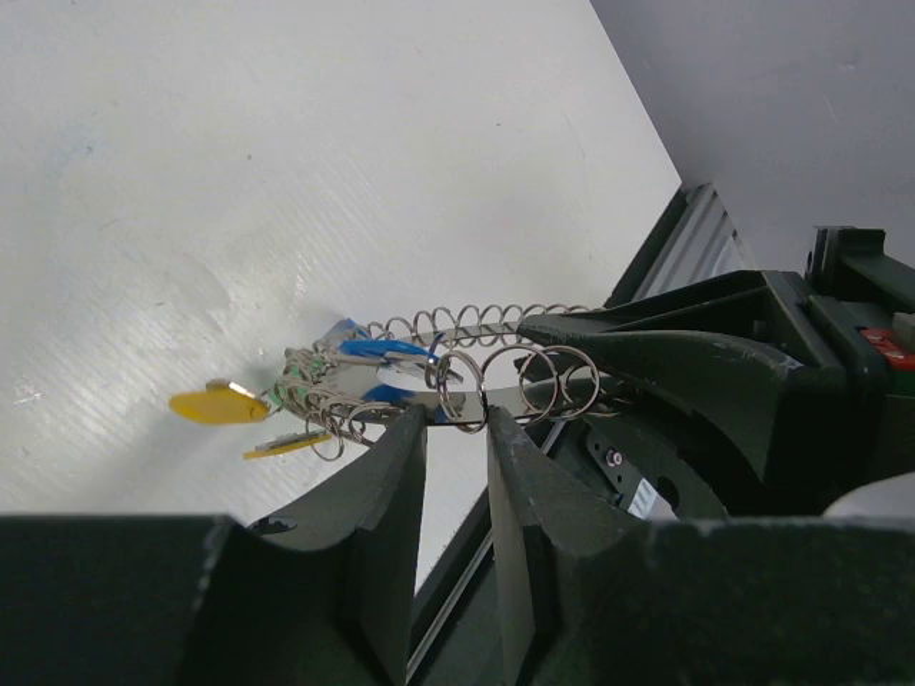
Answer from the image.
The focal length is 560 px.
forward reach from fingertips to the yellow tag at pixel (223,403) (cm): 8.0
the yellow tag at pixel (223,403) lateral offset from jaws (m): left 0.121
